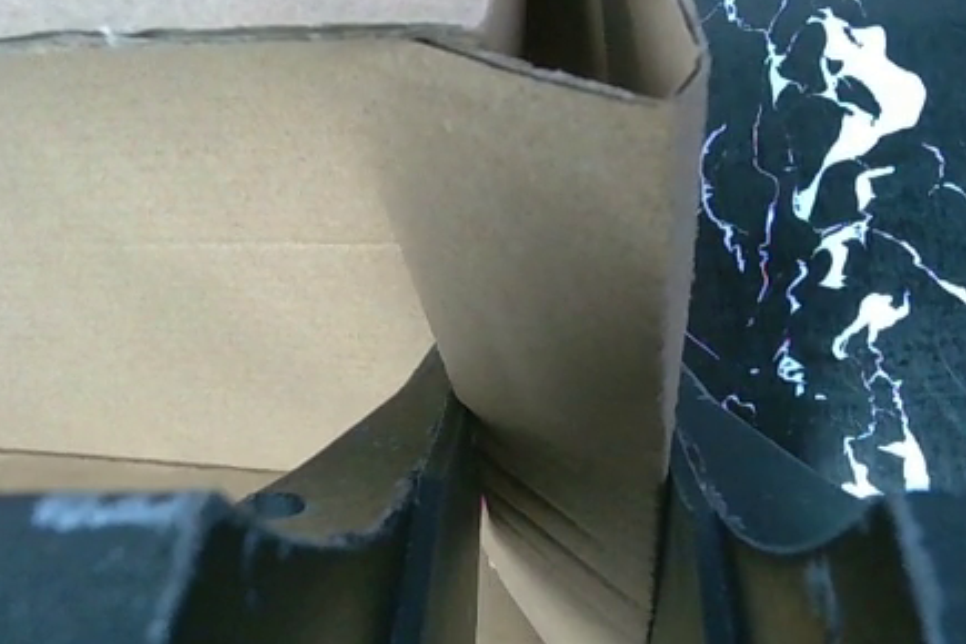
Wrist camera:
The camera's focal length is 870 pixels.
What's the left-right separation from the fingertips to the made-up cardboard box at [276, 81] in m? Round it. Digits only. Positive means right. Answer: -0.03
